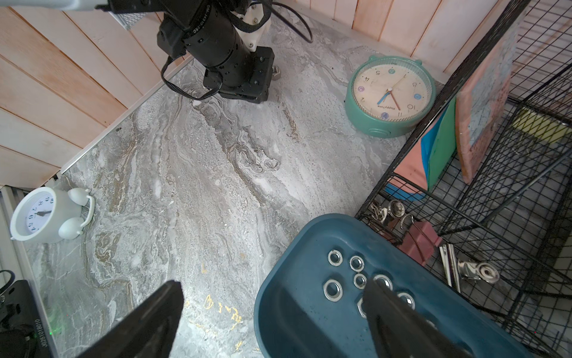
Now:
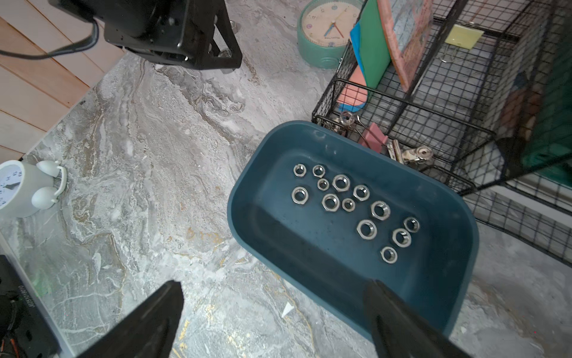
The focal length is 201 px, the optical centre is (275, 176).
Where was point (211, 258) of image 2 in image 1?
[228, 337]
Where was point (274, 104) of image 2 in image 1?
[312, 168]
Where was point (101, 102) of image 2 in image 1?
[136, 132]
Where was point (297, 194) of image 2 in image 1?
[329, 286]
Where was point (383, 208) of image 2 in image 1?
hidden
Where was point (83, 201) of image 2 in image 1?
[106, 238]
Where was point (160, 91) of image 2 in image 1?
[194, 130]
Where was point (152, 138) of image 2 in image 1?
[182, 183]
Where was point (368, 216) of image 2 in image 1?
hidden
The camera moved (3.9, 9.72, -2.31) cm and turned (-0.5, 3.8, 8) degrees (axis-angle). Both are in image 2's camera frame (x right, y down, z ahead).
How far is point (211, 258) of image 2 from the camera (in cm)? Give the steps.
In image 1: (228, 337)
Lens distortion: small, but non-square pixels can throw off triangulation
Depth ≈ 28.9 cm
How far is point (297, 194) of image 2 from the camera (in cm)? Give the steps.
In image 1: (329, 286)
Lens distortion: small, but non-square pixels can throw off triangulation
Depth ≈ 29.7 cm
